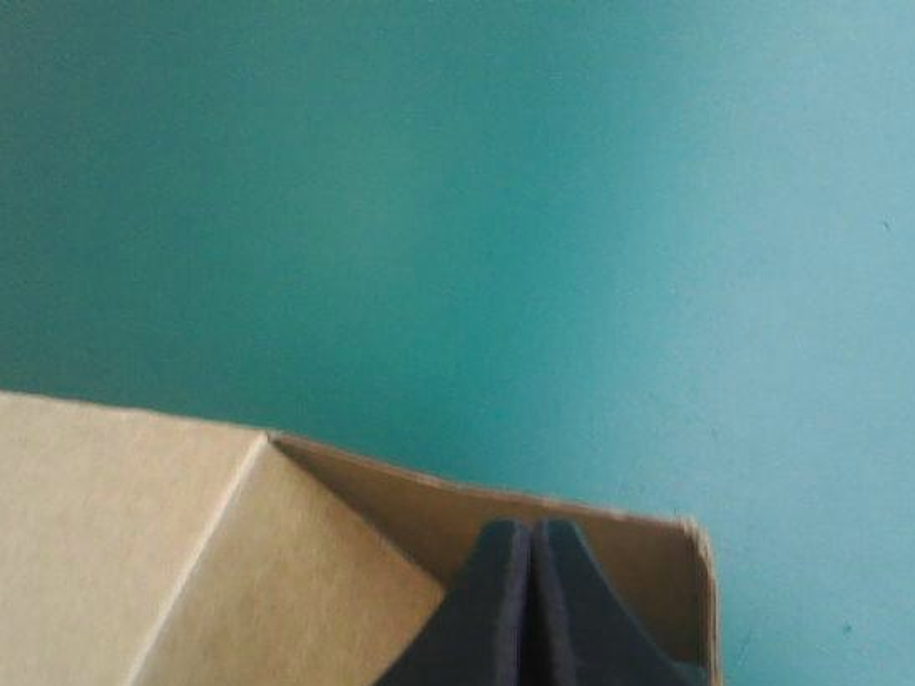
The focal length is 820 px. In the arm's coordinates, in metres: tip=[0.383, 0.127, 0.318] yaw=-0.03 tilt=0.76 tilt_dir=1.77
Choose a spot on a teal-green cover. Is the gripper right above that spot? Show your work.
Teal-green cover: at (656, 201)
Where the gripper would land: (642, 652)
Gap right in the image ≈ 0.015 m
Gap up in the image ≈ 0.206 m
Image right, in the arm's axes = (cos(yaw), sin(yaw)) = (cos(-0.03), sin(-0.03)) = (1.000, -0.030)
Image up, in the arm's axes = (-sin(yaw), cos(yaw)) = (0.030, 1.000)
Move = gap right · image right + gap up · image up = 0.015 · (1.000, -0.030) + 0.206 · (0.030, 1.000) = (0.021, 0.206) m
Goal = tip + move = (0.383, 0.127) + (0.021, 0.206) = (0.404, 0.333) m
Length of the move = √(0.021² + 0.206²) = 0.207 m
Lined up (within 0.02 m)? 0.207 ≥ 0.02, so no
